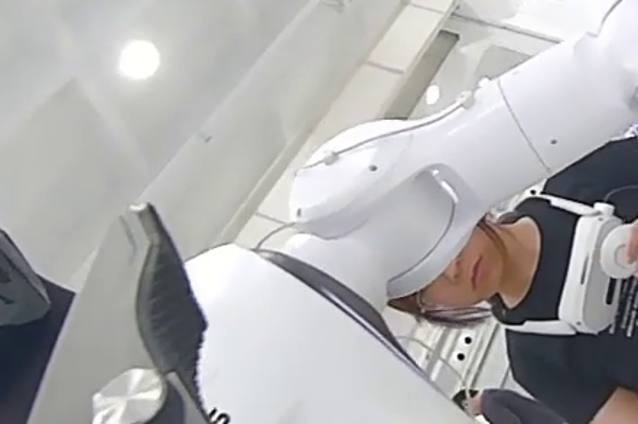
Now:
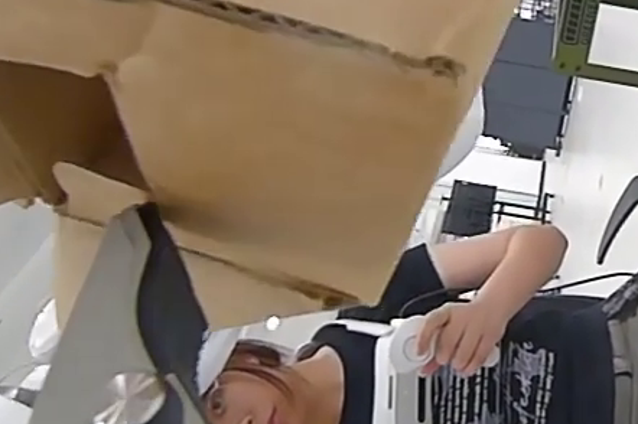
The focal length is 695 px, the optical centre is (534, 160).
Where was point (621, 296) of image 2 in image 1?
out of view
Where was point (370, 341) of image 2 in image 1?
[571, 219]
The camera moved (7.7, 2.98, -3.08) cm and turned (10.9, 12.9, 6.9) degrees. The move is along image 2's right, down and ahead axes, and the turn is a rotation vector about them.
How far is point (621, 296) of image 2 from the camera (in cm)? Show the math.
Match in image 1: out of view, so can't triangulate
Depth by eye ~ 102.1 cm
